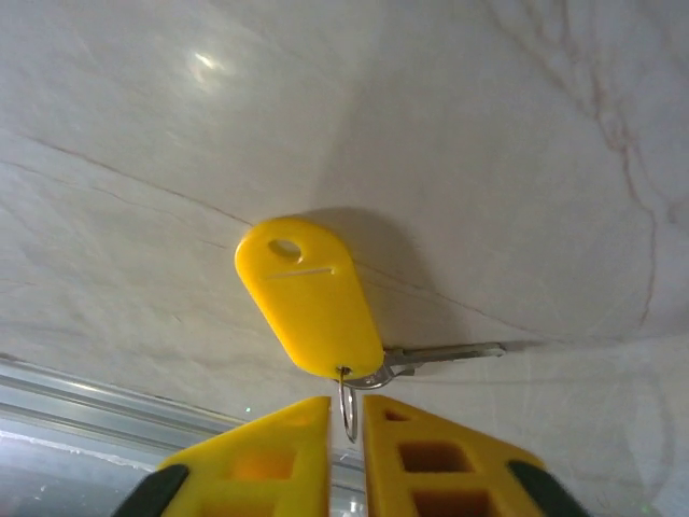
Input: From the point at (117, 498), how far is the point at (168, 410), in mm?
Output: roughly 159 mm
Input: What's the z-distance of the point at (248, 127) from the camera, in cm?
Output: About 6.0 cm.
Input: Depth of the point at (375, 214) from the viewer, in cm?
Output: 7.0 cm from the camera.
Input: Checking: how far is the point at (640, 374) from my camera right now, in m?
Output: That's 0.096 m.
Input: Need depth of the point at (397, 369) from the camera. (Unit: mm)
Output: The point at (397, 369) sits about 104 mm away.
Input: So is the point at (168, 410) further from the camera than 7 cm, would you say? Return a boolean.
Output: true
